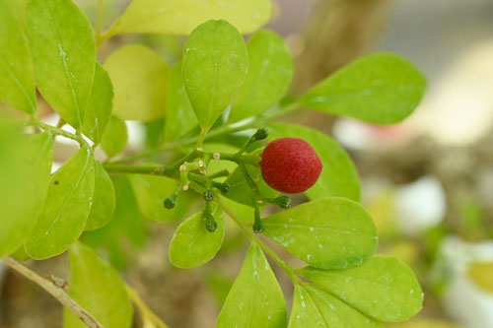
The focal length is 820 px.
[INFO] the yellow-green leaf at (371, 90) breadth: 0.013 meters
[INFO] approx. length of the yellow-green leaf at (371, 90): 0.025 meters
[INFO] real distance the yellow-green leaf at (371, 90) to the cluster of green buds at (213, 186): 0.045 meters
